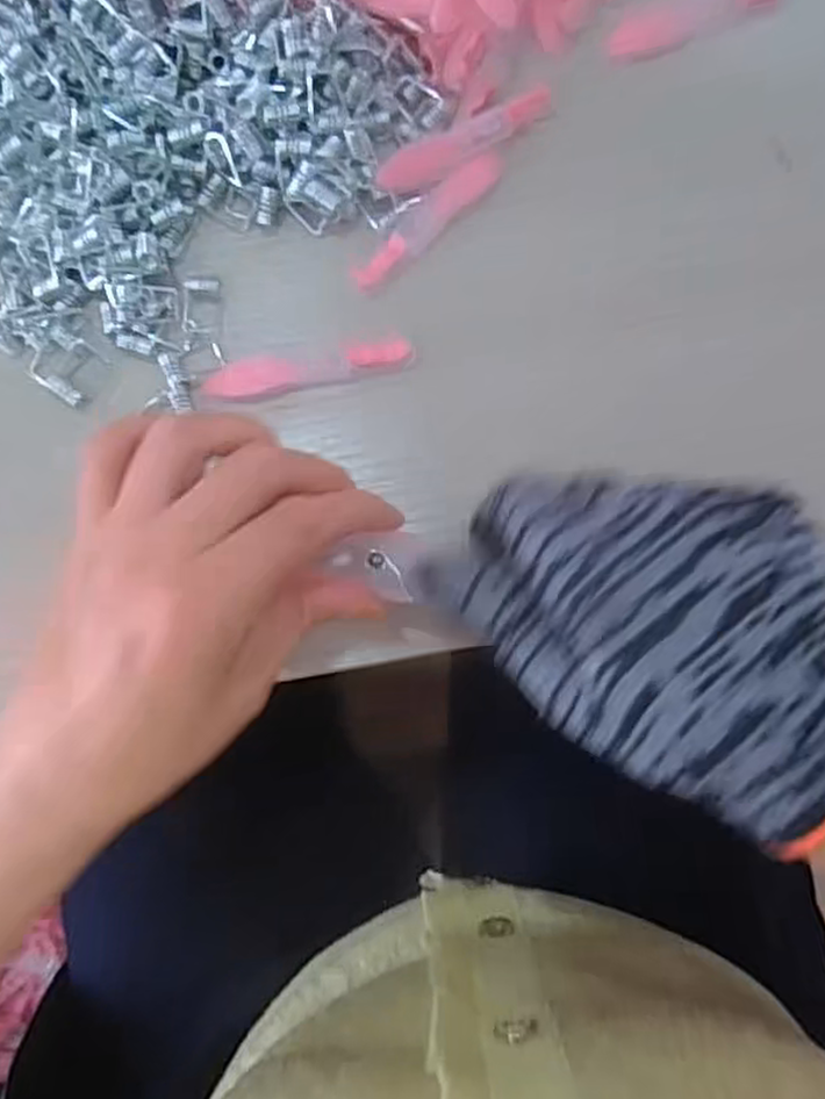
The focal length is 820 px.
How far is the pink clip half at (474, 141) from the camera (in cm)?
31.1
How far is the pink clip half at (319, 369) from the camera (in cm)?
30.6
